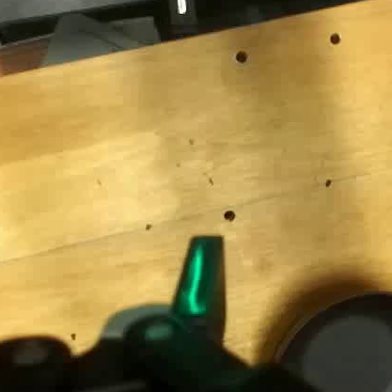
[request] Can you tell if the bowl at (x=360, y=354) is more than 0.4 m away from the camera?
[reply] Yes.
